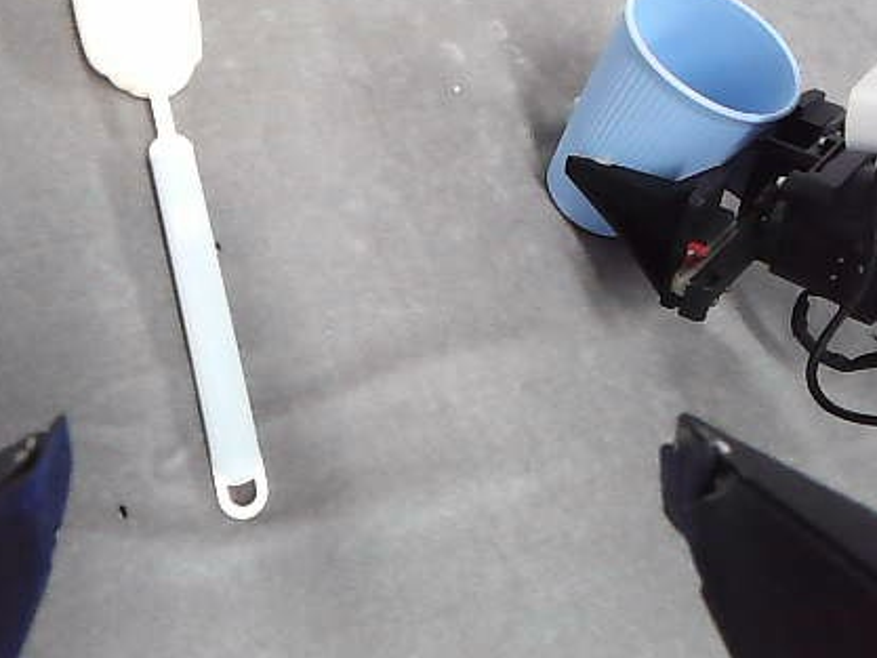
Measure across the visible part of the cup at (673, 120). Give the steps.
True span ≈ 7.2 cm
Endpoints: (589, 78), (737, 152)
Span in pixels = √((737 - 589)² + (152 - 78)²) = 165 px
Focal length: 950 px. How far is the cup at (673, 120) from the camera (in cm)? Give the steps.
Distance from the camera = focal length × true span / span in pixels = 950 × 7.2 / 165 = 41.5 cm
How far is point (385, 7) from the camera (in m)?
0.53
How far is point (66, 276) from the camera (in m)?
0.39
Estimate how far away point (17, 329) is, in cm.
37.2
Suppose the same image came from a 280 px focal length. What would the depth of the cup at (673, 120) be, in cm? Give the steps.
Distance from the camera = focal length × true span / span in pixels = 280 × 7.2 / 165 = 12.2 cm
